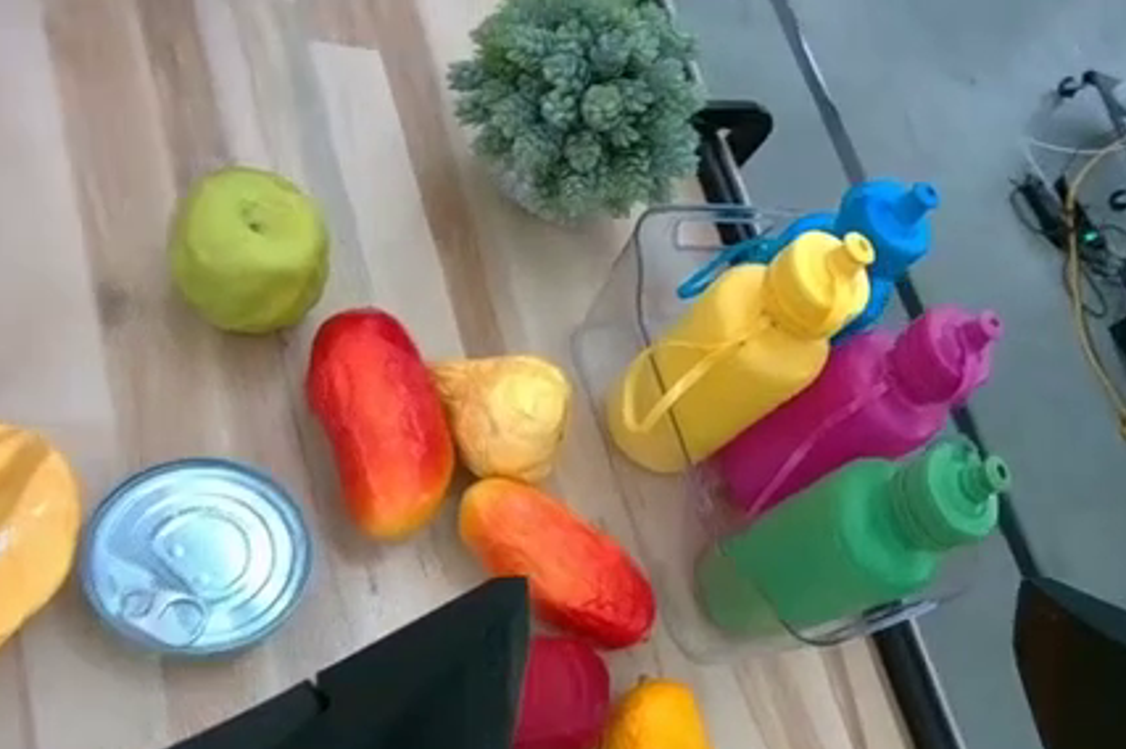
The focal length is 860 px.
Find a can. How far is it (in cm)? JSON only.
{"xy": [199, 541], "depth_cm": 35.7}
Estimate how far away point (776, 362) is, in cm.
42.8
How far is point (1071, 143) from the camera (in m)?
3.138
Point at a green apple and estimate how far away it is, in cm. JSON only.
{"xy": [251, 238], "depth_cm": 38.8}
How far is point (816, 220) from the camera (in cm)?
47.7
